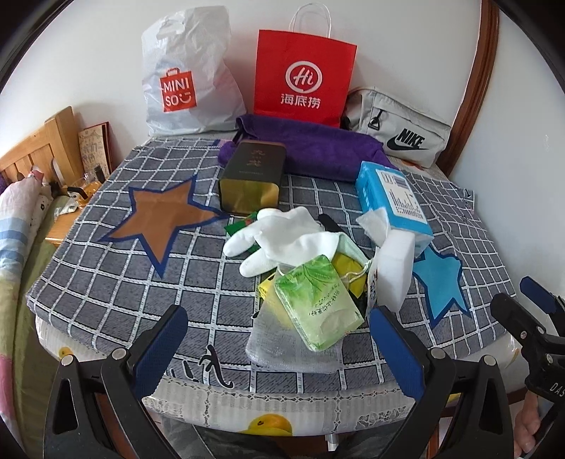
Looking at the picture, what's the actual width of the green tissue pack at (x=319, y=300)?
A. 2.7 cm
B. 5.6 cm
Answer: B
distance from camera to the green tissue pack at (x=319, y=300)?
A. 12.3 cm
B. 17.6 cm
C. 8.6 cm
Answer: B
